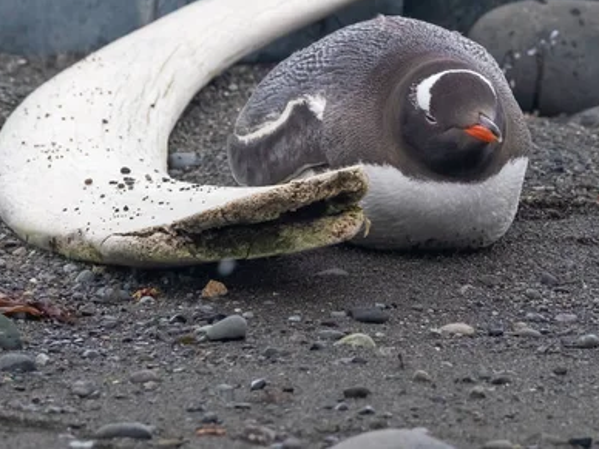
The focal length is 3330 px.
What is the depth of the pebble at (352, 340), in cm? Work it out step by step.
Opposite edges: (335, 342), (376, 345)
True size ≈ 11.3 cm
Size in the image = √((376 − 335)² + (345 − 342)²) = 41 px
Depth = focal length × true size ÷ size in the image = 3330 × 11.3 ÷ 41 = 917.8 cm
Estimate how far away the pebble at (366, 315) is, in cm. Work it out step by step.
Opposite edges: (348, 314), (389, 314)
True size ≈ 11.7 cm
Size in the image = 389 − 348 = 41 px
Depth = focal length × true size ÷ size in the image = 3330 × 11.7 ÷ 41 = 950.3 cm
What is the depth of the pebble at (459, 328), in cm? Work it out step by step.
Opposite edges: (438, 329), (475, 329)
True size ≈ 10.4 cm
Size in the image = 475 − 438 = 37 px
Depth = focal length × true size ÷ size in the image = 3330 × 10.4 ÷ 37 = 936.0 cm
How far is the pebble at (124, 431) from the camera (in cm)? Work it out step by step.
Opposite edges: (96, 430), (154, 431)
True size ≈ 13.0 cm
Size in the image = √((154 − 96)² + (431 − 430)²) = 58 px
Depth = focal length × true size ÷ size in the image = 3330 × 13.0 ÷ 58 = 746.4 cm
